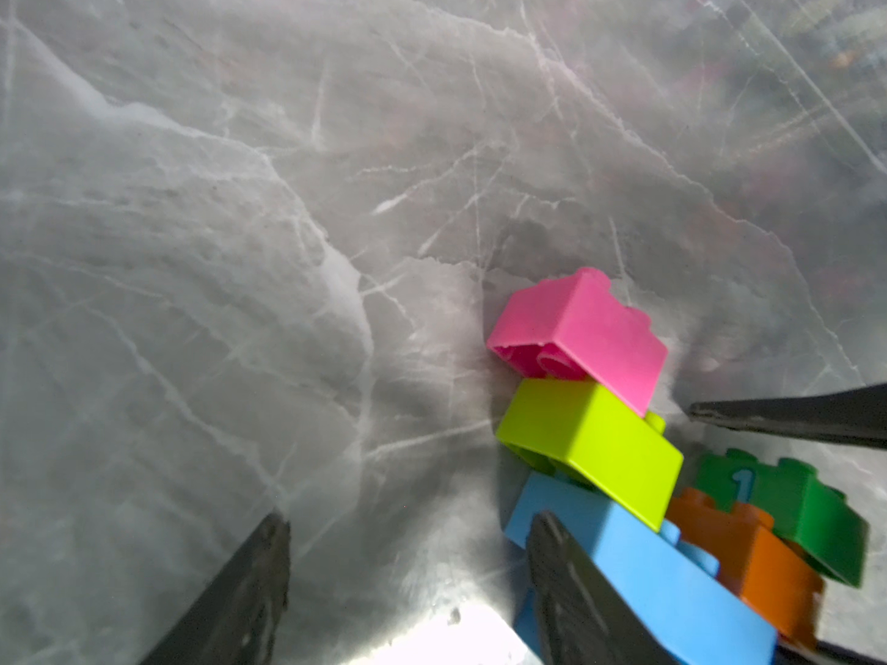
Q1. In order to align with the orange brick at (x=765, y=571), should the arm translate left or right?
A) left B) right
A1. B)

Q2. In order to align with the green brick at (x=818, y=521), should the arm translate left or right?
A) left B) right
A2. B)

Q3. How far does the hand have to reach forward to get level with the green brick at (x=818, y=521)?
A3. 8 mm

